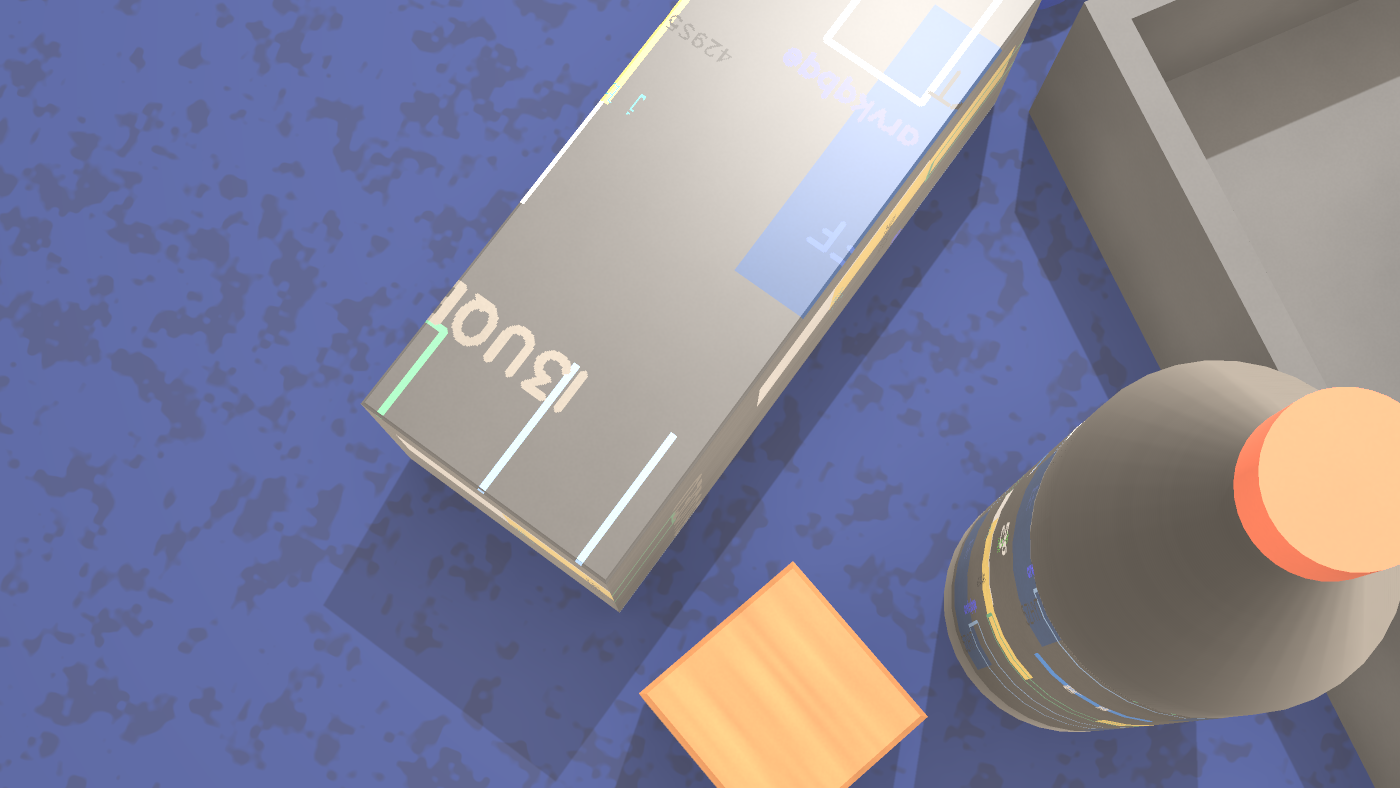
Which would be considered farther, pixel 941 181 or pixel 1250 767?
pixel 941 181

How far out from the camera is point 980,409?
49.4 centimetres

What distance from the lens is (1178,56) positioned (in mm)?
492

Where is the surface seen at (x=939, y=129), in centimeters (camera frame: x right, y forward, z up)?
(6.0, 43.2, 6.6)

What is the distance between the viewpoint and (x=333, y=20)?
0.520 metres

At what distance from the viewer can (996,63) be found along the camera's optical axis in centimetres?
44.5

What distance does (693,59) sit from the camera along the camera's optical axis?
0.436 meters

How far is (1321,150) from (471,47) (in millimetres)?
254

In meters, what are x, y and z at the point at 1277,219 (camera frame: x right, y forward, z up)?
(0.169, 0.504, 0.051)

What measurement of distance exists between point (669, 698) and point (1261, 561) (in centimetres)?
17.5

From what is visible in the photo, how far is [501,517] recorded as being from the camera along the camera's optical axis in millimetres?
450

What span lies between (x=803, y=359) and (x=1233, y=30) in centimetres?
15.4

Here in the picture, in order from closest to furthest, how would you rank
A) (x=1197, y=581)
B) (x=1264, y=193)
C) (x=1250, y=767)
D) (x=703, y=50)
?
(x=1197, y=581) < (x=703, y=50) < (x=1250, y=767) < (x=1264, y=193)

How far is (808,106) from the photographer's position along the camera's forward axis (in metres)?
0.434

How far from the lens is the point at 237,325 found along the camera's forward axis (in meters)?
0.499

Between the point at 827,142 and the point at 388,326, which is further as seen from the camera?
the point at 388,326

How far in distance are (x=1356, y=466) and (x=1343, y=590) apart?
3.5 cm

